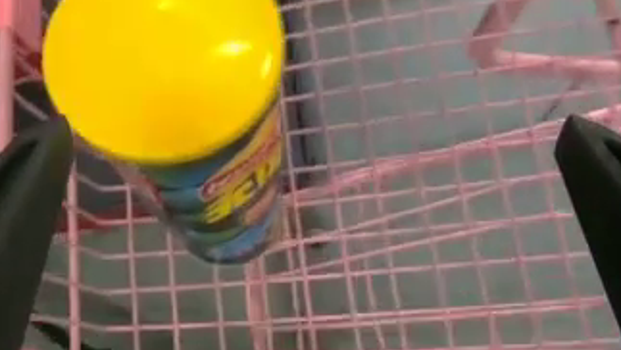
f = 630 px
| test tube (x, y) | not in this picture |
| which nearer point [510, 0] vs point [225, 183] | point [225, 183] |
| range the can seen at [164, 56] to point [443, 195] | 0.824 m |
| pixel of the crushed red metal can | crushed red metal can not visible |
